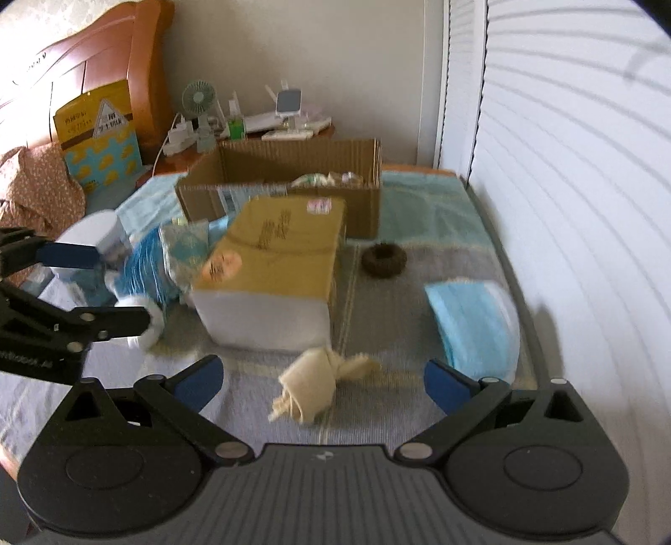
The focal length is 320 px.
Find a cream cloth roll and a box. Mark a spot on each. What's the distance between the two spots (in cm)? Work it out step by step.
Cream cloth roll: pixel (308, 381), depth ≈ 17.8 cm
Box: pixel (224, 175), depth ≈ 42.5 cm
Difference in the image plane ≈ 26.1 cm
Depth difference = 42.5 - 17.8 = 24.7 cm
Distance = sqrt(difference in the image plane^2 + depth difference^2) = sqrt(26.1^2 + 24.7^2) = 35.9 cm
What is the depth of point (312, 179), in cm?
37.4
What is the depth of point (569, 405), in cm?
6.5
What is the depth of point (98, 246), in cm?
24.4
